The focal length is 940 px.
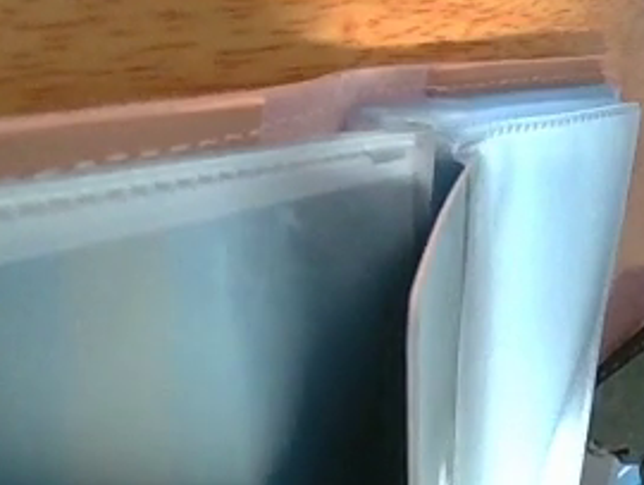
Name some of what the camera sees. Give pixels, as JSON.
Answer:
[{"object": "stacked clear sleeves", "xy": [132, 443]}]

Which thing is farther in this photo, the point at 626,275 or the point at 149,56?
the point at 626,275

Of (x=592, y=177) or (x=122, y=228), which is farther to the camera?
(x=592, y=177)

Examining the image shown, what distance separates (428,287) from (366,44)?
2.9 centimetres

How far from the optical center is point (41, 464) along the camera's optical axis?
6.8 centimetres

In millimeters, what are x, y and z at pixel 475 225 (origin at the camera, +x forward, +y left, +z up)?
(110, -18, 2)

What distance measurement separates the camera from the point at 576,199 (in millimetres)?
134

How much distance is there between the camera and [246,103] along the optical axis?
92 mm

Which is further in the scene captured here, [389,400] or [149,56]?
[389,400]

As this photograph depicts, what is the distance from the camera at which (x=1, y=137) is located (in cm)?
7.2

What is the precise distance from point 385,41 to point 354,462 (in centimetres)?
4.7

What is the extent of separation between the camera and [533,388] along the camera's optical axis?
13.5 cm

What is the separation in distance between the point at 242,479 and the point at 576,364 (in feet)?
0.262

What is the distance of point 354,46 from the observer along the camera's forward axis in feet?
0.338

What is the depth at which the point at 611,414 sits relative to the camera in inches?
6.77

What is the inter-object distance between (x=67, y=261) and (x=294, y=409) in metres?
0.030

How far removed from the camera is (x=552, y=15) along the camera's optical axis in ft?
0.459

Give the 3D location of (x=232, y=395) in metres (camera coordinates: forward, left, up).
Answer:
(0.082, 0.008, -0.013)
